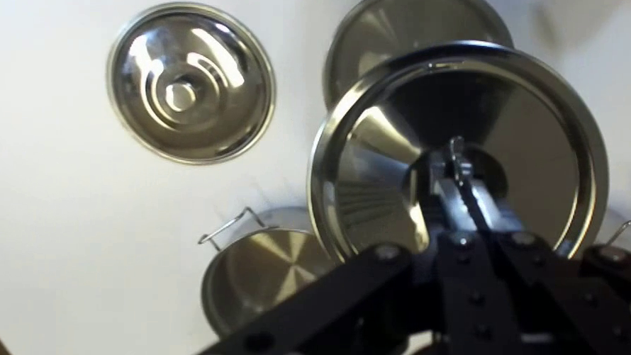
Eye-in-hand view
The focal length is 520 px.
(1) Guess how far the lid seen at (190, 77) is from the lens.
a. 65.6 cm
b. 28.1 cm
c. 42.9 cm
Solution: b
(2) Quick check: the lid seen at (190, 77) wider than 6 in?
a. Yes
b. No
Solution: b
